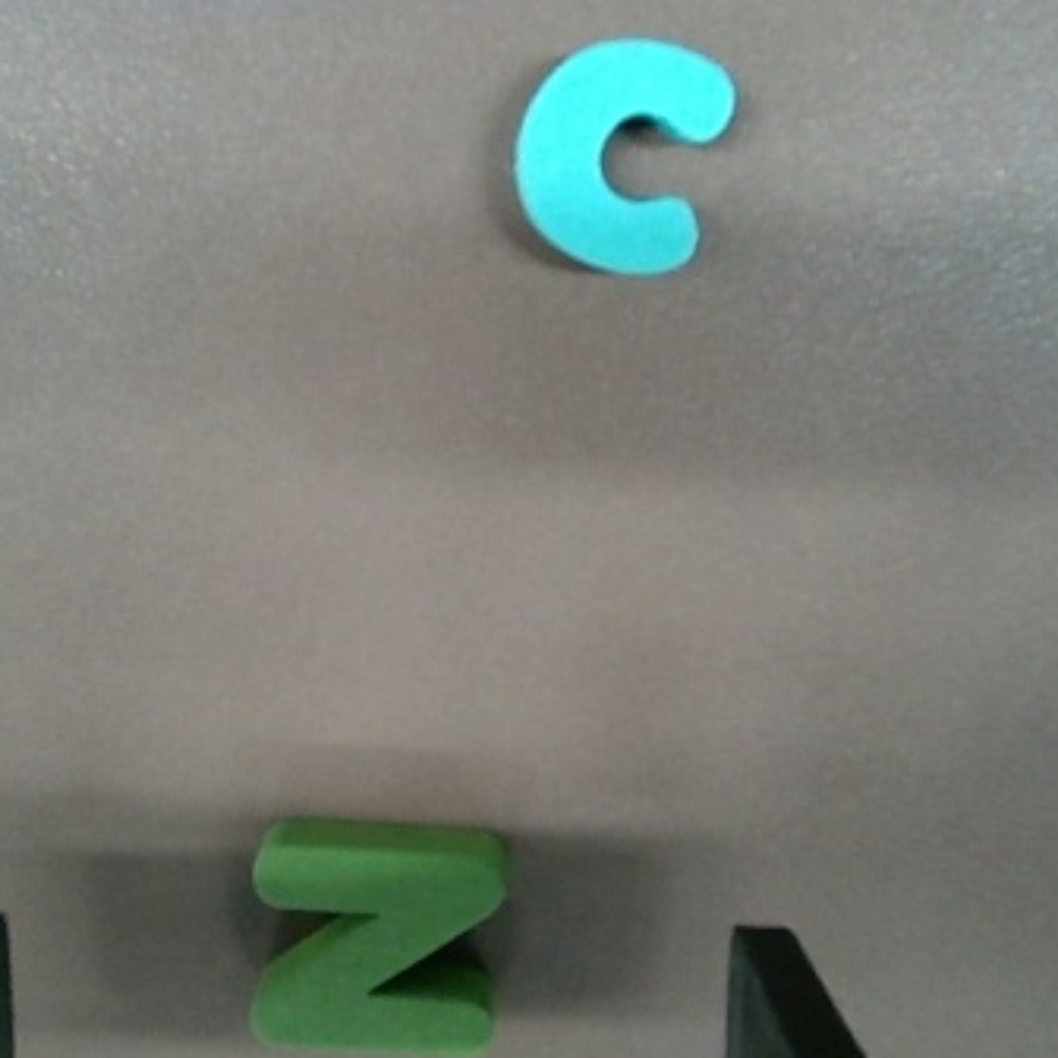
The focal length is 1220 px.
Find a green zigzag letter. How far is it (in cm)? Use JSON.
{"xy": [363, 987], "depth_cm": 15.7}
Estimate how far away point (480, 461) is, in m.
0.148
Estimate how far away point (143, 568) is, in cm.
15.2
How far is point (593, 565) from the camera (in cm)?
15.2
